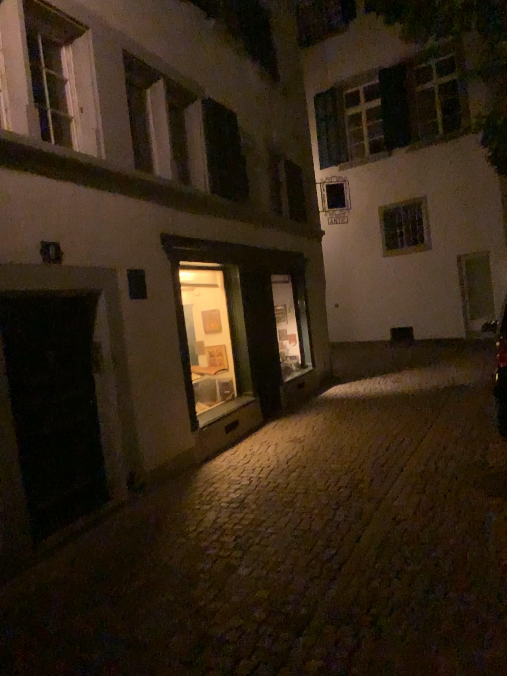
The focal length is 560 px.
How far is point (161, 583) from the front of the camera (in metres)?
3.42

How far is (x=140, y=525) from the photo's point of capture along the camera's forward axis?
436cm

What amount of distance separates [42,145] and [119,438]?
251 centimetres

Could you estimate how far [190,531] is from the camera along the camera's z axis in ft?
13.7

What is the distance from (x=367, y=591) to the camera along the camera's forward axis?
10.2ft

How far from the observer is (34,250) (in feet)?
13.5

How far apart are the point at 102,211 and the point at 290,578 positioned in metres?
3.33

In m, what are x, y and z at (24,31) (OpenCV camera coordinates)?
(-1.80, -2.35, 4.41)

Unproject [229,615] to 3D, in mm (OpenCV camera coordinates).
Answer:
(-121, 1528, 3012)

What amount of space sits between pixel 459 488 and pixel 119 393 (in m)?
2.96

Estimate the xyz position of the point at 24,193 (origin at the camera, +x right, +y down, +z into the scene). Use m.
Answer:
(-1.65, -0.99, 4.05)

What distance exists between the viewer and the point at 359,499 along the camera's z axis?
177 inches

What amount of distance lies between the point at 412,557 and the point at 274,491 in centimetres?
160

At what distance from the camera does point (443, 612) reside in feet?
9.18

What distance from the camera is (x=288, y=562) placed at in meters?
3.57

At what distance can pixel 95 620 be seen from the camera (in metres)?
3.05
